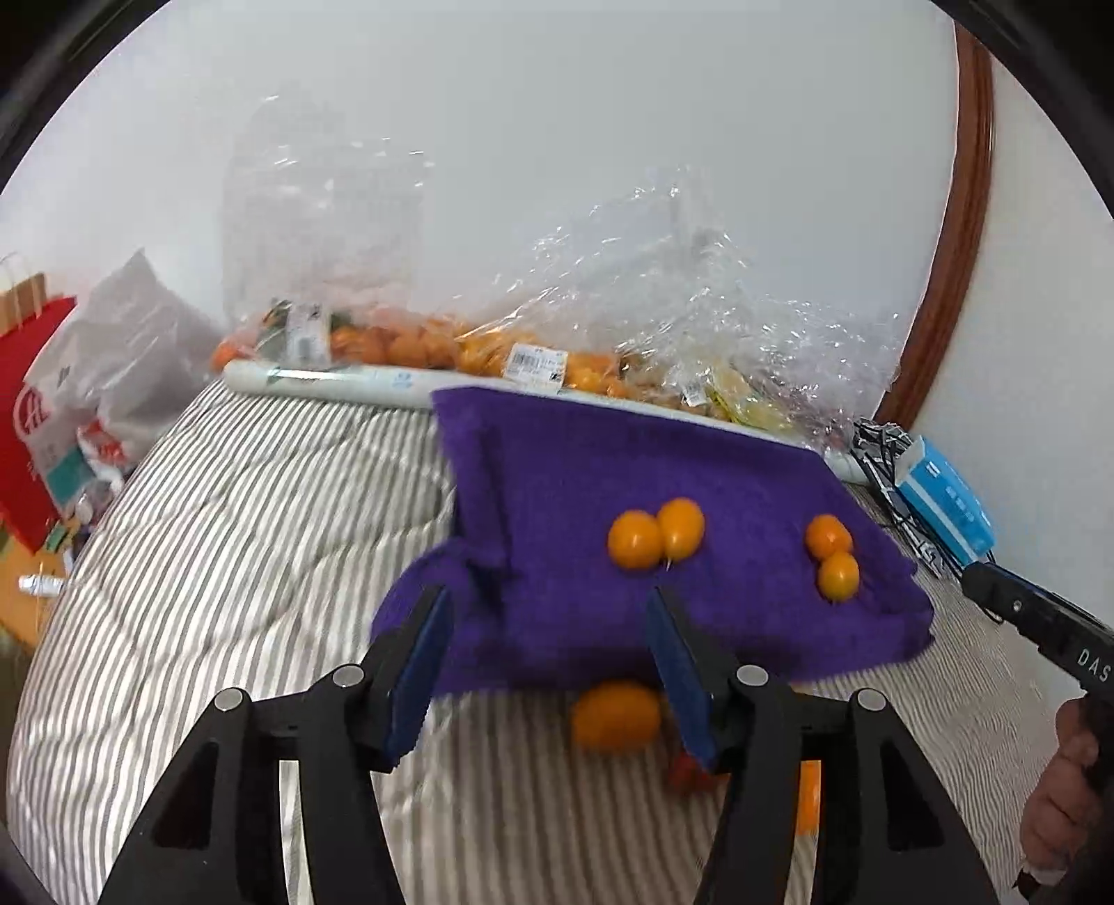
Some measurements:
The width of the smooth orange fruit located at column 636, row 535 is 0.031 m.
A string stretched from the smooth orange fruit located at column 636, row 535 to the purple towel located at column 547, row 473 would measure 0.088 m.
